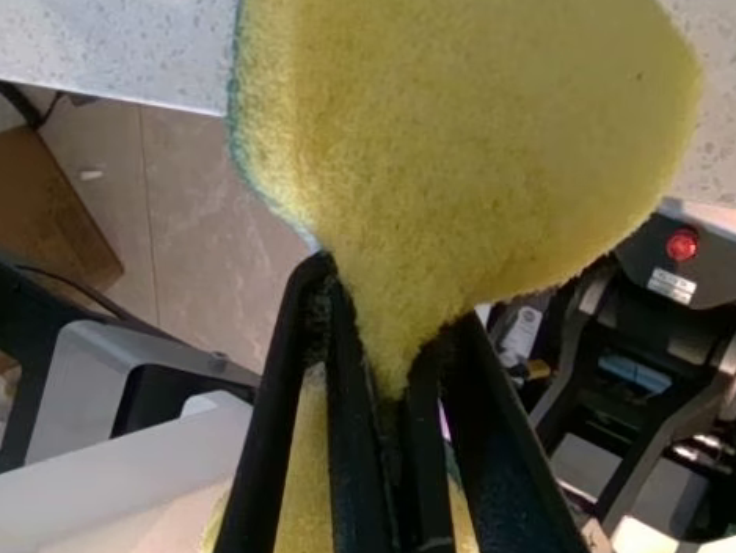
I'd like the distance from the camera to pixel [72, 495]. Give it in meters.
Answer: 0.357
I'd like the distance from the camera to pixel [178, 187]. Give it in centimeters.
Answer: 165.9
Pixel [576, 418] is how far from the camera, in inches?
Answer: 41.6
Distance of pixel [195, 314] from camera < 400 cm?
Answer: yes
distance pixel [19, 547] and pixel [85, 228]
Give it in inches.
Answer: 59.7
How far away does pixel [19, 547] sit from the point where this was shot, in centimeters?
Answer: 31.4
